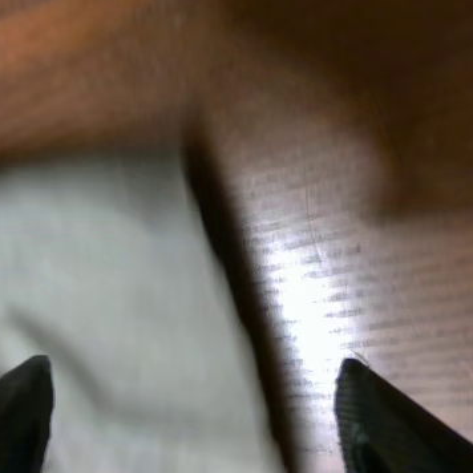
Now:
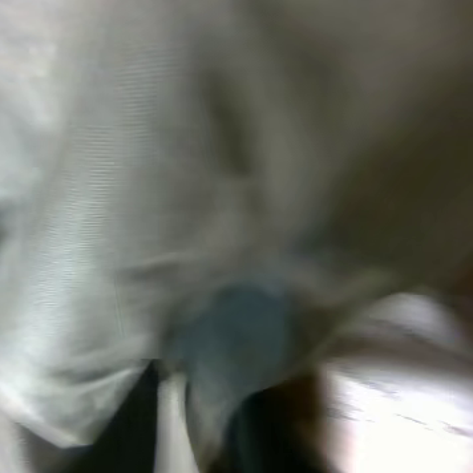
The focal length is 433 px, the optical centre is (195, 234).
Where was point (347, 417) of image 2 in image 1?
out of view
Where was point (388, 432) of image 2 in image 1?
out of view
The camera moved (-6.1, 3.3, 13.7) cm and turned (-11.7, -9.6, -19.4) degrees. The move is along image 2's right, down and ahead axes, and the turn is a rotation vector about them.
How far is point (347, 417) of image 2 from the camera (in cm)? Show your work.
Same point in image 1: out of view, so can't triangulate
Depth by eye ≈ 9.7 cm
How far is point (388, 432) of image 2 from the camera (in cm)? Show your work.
Same point in image 1: out of view, so can't triangulate
Depth by eye ≈ 9.3 cm
